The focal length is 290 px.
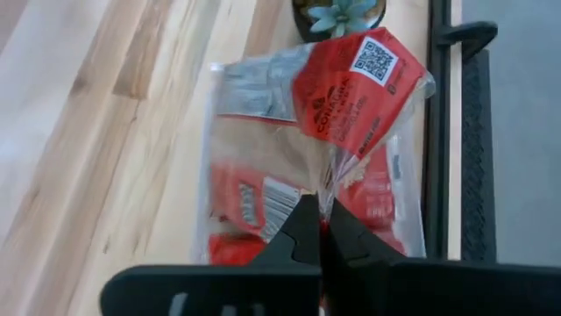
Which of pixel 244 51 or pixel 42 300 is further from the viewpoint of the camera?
pixel 244 51

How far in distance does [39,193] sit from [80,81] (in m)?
0.123

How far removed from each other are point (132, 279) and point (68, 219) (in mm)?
275

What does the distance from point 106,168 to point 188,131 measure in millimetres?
85

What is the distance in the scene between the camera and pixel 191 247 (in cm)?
25.8

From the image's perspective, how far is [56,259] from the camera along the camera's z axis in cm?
23.4

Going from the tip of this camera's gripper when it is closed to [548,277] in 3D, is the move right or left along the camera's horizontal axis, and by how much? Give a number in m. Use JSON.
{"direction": "right", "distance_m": 0.022}

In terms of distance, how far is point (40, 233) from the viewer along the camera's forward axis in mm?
239

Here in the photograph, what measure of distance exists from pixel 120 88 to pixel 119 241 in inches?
6.40

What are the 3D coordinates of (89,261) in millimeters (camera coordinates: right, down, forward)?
(-163, 86, 239)

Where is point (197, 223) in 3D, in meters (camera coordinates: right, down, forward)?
(-0.079, 0.060, 0.266)

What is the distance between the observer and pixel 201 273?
1.33 inches

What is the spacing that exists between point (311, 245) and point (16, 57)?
15.05 inches

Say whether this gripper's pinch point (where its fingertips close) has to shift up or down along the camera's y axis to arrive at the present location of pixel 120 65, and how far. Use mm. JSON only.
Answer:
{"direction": "up", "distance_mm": 123}

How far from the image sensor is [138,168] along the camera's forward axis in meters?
0.276

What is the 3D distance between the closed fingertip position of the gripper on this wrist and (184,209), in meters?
0.193

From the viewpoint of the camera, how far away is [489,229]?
1.072 ft

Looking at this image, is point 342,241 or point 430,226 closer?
point 342,241

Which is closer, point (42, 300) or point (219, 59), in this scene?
point (42, 300)

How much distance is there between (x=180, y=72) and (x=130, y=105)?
0.217ft

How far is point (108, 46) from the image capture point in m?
0.319

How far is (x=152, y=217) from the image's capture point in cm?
26.2

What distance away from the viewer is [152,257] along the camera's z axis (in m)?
0.249

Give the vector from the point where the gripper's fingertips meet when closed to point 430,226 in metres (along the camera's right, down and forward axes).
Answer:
(0.152, 0.054, 0.198)

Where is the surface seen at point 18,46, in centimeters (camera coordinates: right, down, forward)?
(-27.7, -11.9, 29.7)

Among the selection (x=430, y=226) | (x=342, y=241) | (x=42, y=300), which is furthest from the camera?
(x=430, y=226)

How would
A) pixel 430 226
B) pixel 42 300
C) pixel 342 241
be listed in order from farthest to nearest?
pixel 430 226, pixel 42 300, pixel 342 241
